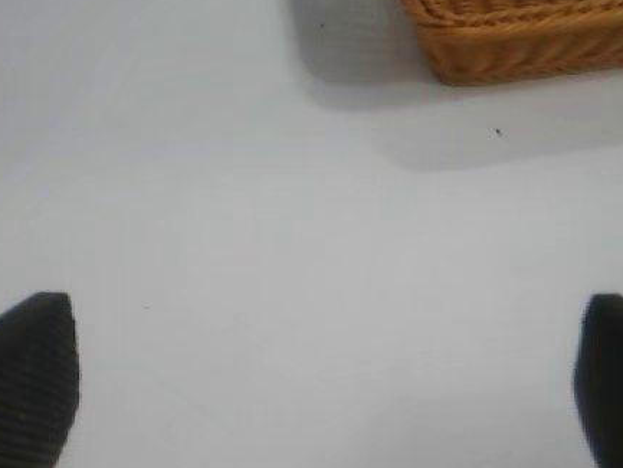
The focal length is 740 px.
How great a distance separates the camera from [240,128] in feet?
1.404

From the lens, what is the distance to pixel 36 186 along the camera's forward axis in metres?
0.413

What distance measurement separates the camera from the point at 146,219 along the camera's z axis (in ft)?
1.306

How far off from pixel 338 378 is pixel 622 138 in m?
0.214

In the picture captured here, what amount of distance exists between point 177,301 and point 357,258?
0.092m

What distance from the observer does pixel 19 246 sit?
39.3 centimetres

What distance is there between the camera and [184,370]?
35.2cm

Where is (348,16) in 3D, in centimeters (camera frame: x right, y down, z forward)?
(2.4, -14.2, 47.7)

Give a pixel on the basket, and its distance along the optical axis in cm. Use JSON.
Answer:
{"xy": [557, 10], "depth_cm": 36.2}

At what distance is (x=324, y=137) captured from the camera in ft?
1.387

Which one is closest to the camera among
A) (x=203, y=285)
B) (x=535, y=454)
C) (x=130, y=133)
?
(x=535, y=454)

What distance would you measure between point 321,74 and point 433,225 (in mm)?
126

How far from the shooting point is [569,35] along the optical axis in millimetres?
380

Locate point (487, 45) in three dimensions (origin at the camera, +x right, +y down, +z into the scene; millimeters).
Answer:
(92, -99, 383)

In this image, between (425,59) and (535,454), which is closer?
(535,454)

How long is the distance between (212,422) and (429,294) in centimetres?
11.8

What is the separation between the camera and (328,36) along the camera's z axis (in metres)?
0.467

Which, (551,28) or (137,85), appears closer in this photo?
(551,28)
